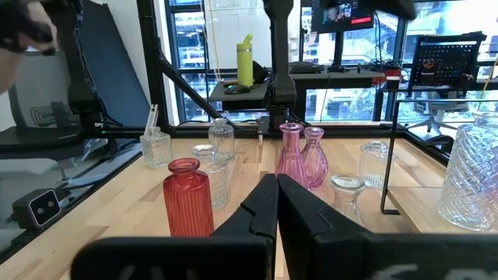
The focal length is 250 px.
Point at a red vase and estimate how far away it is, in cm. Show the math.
Location: (185, 185)
Edges: (165, 200), (209, 195)
Size in the image = sqrt((209 - 165)^2 + (200 - 195)^2) = 44 px
True size: about 4.8 cm
Distance from the camera = focal length * true size / size in the image = 250 * 4.8 / 44 = 27.3 cm
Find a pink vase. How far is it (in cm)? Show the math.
Location: (315, 163)
Edges: (310, 127), (317, 186)
Size in the image = sqrt((317 - 310)^2 + (186 - 127)^2) = 59 px
True size: about 11.4 cm
Distance from the camera = focal length * true size / size in the image = 250 * 11.4 / 59 = 48.3 cm
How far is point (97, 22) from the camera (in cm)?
277.8
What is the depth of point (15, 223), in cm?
37.3
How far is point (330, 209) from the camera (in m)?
0.071
